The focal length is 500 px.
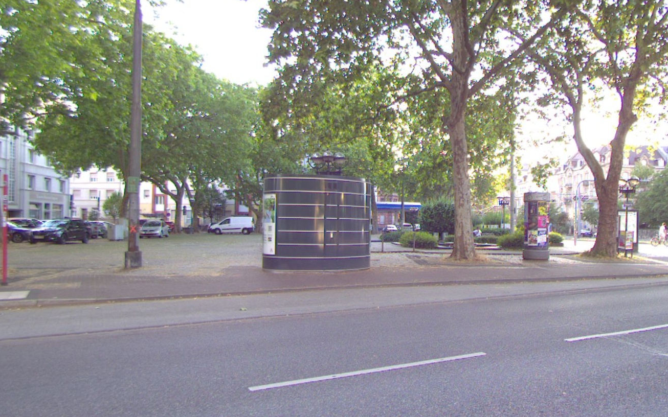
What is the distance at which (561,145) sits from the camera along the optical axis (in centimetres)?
3065

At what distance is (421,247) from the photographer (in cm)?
2393

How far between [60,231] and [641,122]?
34.9 m

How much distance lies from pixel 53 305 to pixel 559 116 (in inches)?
1007

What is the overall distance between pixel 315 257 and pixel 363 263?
5.93 ft

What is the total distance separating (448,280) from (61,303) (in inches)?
366

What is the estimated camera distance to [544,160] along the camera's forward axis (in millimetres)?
29681

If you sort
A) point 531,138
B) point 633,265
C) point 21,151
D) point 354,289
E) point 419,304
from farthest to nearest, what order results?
1. point 21,151
2. point 531,138
3. point 633,265
4. point 354,289
5. point 419,304

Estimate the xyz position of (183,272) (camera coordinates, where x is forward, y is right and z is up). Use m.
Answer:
(14.13, -4.03, -1.68)

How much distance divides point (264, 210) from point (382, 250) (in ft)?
27.9

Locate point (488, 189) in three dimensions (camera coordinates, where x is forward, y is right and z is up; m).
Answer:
(59.24, 18.62, 2.26)

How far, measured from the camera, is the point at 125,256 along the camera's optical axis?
618 inches

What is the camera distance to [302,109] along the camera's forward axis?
2244 centimetres

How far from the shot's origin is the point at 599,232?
2201 centimetres

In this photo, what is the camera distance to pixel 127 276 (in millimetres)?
13126

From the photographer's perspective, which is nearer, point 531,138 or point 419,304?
point 419,304

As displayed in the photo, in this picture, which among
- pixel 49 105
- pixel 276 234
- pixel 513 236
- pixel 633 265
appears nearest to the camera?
pixel 276 234

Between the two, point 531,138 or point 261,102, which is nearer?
point 261,102

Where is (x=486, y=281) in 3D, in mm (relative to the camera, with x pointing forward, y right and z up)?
(13607, 4246, -1968)

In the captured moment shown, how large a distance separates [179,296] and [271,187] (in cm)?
452

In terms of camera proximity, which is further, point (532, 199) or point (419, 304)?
point (532, 199)

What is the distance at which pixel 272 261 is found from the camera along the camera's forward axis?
48.5ft

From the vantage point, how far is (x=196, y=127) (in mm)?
41401
